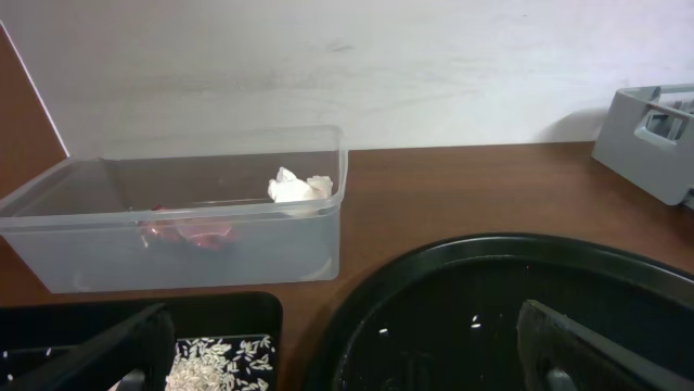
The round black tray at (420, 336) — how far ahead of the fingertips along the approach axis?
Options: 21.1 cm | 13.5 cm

13.5 cm

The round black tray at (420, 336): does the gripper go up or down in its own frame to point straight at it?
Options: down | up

down

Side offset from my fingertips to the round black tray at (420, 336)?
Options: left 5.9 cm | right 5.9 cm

right 5.9 cm

